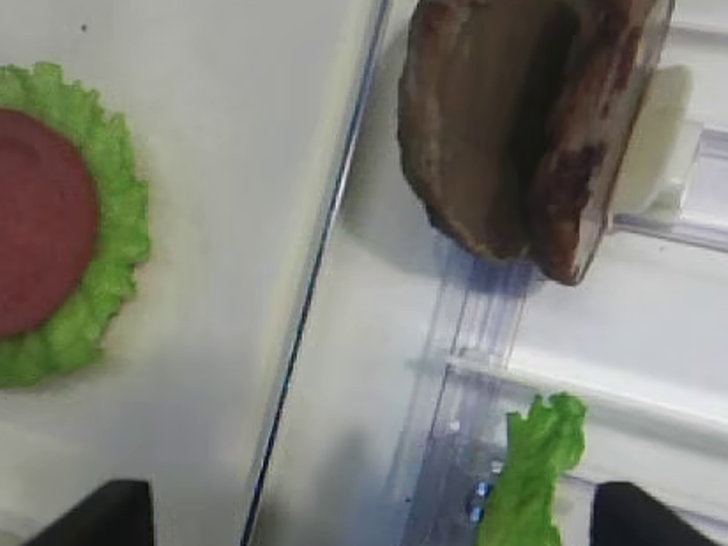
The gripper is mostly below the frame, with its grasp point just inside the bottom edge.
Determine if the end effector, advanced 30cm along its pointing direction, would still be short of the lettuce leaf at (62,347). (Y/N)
N
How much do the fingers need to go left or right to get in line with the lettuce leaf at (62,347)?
10.9cm to the left
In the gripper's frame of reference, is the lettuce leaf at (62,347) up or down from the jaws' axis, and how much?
4.3cm down
